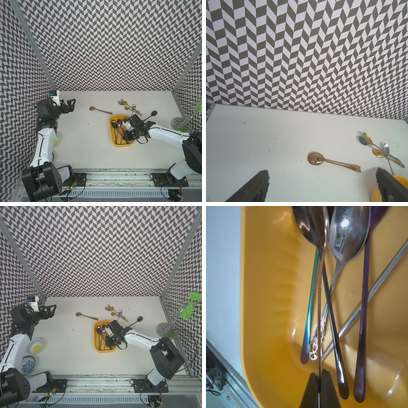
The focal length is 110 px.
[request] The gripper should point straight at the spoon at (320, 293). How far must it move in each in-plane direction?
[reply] The lateral and vertical move bringing the gripper in line with the spoon at (320, 293) is 0.2 in to the right and 1.9 in up.
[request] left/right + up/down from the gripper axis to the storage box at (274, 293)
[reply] Aligning the claw with the storage box at (274, 293) in the gripper's frame takes 1.7 in to the left and 1.9 in up.
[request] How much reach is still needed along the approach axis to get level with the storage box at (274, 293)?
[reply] The along-axis distance from the fingertips to the storage box at (274, 293) works out to 2.0 in.
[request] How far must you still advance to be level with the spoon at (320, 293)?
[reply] The approach depth from the fingertips to the spoon at (320, 293) is about 2.3 in.
